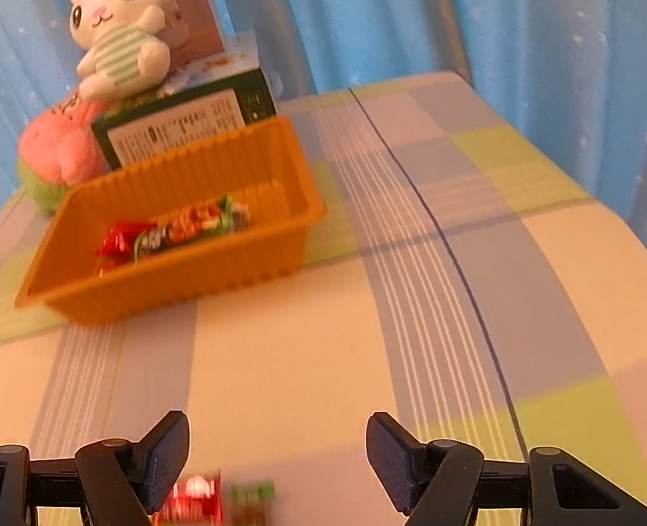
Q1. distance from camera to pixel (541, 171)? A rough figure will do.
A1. 444 millimetres

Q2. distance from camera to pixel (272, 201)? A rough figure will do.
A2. 487 millimetres

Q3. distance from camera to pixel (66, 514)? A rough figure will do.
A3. 249 millimetres

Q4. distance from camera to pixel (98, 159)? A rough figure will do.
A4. 554 millimetres

